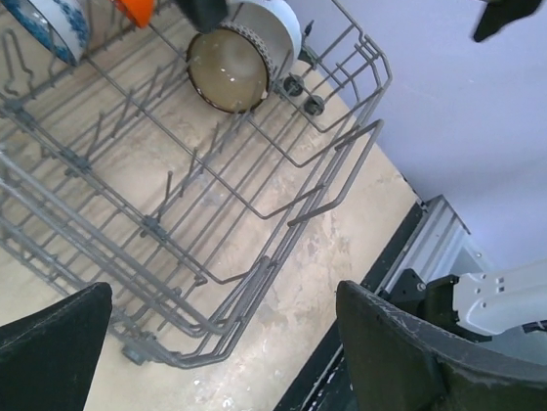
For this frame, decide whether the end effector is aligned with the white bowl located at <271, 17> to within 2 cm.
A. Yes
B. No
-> B
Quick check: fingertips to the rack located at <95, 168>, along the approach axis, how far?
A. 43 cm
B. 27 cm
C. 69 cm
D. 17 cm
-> B
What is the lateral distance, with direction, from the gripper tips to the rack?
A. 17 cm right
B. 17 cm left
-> B
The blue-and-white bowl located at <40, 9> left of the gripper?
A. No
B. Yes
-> B
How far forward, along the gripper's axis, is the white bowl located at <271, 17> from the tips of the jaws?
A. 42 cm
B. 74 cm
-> A
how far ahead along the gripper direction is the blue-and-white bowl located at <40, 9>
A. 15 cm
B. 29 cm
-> B
